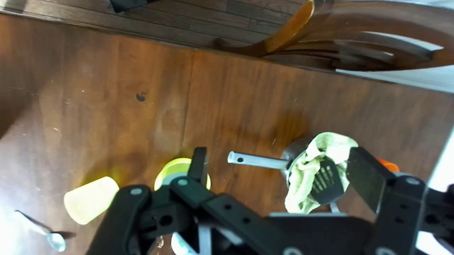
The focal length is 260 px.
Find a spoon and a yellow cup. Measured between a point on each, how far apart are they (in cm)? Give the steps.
Spoon: pixel (55, 240), depth ≈ 59.4 cm
Yellow cup: pixel (87, 200), depth ≈ 52.6 cm
Gap across the image ≈ 15.5 cm
Depth gap = 59.4 - 52.6 = 6.8 cm
Total distance = √(gap across the image² + depth gap²) = √(15.5² + 6.8²) = 16.9 cm
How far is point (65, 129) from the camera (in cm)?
52.4
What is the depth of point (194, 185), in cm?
11.5
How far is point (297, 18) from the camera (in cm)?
40.8
